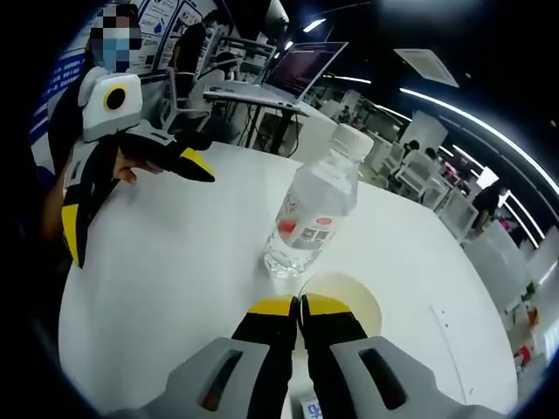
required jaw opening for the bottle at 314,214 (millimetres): 54
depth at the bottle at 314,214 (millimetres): 147
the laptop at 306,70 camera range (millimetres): 412
